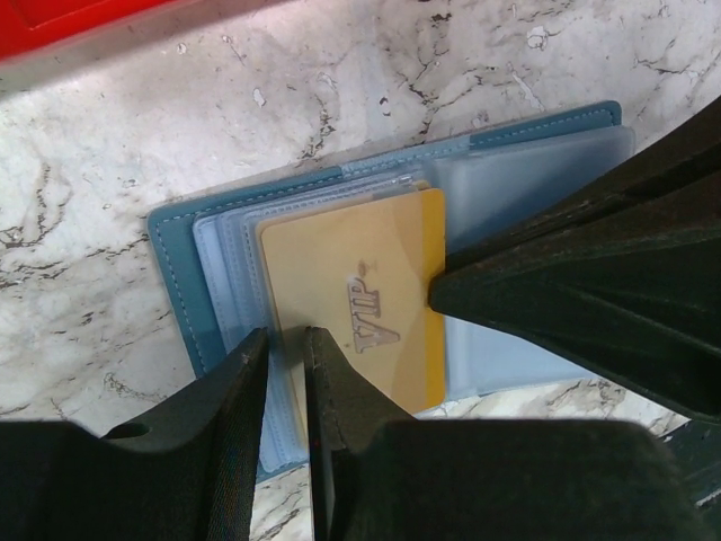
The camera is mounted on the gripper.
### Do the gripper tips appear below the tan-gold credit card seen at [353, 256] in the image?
Yes.

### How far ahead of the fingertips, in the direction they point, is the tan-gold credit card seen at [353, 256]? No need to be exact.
2 centimeters more.

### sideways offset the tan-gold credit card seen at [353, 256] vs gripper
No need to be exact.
Should be 2 centimeters right.

